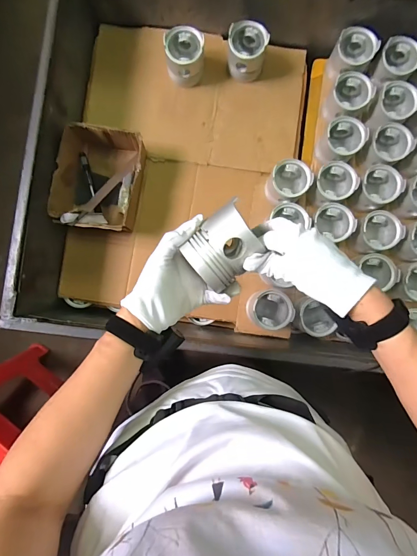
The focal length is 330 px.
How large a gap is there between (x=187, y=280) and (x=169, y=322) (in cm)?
6.3

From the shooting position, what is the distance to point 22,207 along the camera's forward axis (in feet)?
1.99

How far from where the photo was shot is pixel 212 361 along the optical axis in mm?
1032

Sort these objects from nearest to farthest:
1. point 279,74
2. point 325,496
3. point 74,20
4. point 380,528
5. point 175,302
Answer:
point 380,528, point 325,496, point 175,302, point 74,20, point 279,74

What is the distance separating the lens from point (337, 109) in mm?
722

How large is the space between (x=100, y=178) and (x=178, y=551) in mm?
736

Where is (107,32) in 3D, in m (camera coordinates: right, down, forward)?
(-0.241, -0.585, 0.779)

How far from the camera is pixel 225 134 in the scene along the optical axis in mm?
772

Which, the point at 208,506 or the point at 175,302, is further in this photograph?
the point at 175,302

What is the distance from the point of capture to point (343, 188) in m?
0.72

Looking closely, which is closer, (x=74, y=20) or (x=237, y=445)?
(x=237, y=445)

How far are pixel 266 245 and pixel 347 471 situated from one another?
0.25m

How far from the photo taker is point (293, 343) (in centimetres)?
75.3

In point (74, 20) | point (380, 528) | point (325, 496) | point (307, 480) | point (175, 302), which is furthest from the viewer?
point (74, 20)

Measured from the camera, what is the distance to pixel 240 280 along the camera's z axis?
75.5 cm

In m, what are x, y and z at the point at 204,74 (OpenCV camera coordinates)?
(-0.010, -0.492, 0.787)

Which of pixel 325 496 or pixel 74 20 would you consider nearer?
pixel 325 496

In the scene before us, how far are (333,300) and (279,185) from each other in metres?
0.45

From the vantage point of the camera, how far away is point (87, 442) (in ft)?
1.10

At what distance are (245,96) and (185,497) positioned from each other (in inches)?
31.80

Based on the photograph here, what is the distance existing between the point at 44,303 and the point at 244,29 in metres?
0.74

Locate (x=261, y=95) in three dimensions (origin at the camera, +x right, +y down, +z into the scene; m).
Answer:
(0.128, -0.439, 0.782)

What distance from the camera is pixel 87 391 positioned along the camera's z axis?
0.34 metres
